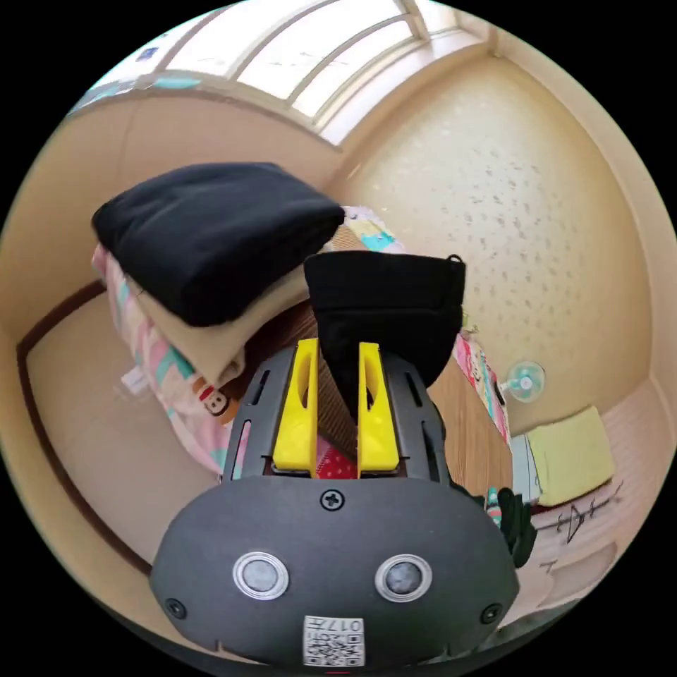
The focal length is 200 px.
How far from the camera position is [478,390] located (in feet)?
3.937

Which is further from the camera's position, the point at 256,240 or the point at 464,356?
the point at 464,356

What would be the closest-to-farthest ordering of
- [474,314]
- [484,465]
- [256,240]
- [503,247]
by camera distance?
[256,240], [484,465], [503,247], [474,314]

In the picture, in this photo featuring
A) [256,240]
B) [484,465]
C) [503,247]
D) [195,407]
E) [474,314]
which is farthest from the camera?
[474,314]

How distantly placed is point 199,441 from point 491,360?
2425 mm

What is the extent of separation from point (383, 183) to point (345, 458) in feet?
6.701

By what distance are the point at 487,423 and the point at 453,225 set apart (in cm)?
159.0

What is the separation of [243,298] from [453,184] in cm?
195.2

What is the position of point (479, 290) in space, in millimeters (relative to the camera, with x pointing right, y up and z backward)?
(1292, 503, -1548)

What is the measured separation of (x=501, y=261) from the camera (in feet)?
4.366

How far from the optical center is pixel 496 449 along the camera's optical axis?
989 mm

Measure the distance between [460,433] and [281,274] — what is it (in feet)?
3.034

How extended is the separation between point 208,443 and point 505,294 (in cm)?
221.2

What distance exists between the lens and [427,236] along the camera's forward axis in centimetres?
152.4

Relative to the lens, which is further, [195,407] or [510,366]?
[510,366]

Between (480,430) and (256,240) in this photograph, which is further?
(480,430)

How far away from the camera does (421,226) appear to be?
1.497m

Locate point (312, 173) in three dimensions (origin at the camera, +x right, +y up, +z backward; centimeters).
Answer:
(-22.9, 143.3, -129.4)

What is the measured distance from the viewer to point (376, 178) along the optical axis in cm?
143.4

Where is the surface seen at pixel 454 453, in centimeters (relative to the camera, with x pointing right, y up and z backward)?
(45.6, -42.9, -65.0)

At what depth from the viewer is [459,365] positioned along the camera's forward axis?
1166 mm

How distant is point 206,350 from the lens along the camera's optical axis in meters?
0.217

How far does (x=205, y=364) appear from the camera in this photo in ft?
0.714
